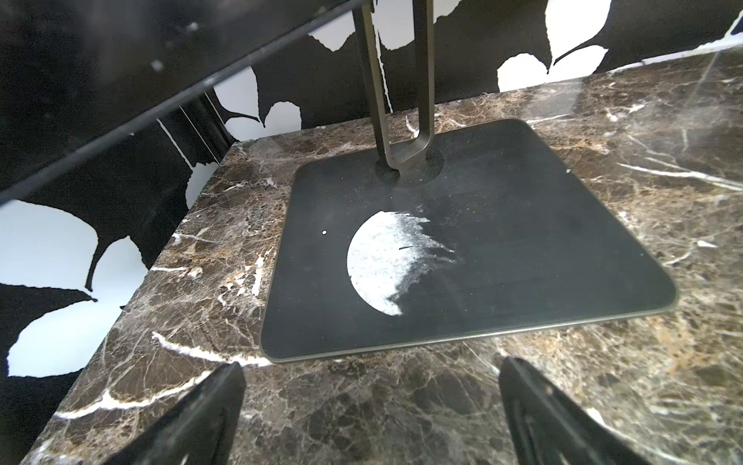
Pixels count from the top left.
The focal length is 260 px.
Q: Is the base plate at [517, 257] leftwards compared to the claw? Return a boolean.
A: False
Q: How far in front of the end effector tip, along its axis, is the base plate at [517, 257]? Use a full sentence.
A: To be level with the base plate at [517, 257], the gripper must still advance 88 mm.
